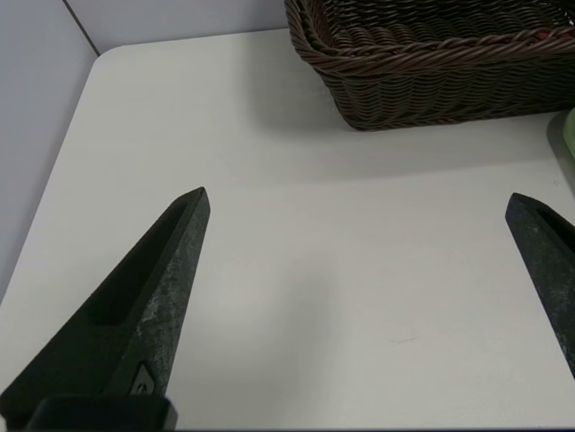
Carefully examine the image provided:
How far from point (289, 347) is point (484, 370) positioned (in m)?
0.118

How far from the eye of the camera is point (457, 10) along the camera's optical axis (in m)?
0.380

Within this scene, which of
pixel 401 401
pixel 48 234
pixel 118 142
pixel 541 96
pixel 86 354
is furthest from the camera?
pixel 118 142

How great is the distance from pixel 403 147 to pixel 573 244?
24.3 cm

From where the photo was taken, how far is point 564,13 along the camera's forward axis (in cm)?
36.0

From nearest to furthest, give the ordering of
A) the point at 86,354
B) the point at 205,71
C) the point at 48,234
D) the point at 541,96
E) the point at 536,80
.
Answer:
1. the point at 86,354
2. the point at 536,80
3. the point at 541,96
4. the point at 48,234
5. the point at 205,71

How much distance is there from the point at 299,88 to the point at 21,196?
0.821 feet

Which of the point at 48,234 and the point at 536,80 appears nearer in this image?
the point at 536,80

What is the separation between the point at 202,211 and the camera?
11.8 cm

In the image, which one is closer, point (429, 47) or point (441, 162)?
point (429, 47)

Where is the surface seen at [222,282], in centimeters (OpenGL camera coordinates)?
(-4.5, -4.6, -28.5)

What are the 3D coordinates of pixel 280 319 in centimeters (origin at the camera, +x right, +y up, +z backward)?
(-0.4, -6.7, -26.4)

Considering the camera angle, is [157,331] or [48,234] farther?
[48,234]

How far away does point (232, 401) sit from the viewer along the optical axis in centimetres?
24.3

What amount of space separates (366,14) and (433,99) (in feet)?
0.490

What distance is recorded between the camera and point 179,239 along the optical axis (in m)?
0.098

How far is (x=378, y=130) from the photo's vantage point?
0.334 meters

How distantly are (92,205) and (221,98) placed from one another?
0.148 m

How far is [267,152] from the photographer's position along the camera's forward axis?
34.0cm

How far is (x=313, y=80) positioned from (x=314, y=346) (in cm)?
24.6

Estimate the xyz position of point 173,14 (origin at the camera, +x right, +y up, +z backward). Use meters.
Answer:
(-0.117, 0.209, -0.422)

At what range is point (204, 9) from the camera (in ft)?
1.368

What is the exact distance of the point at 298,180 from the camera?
0.320m
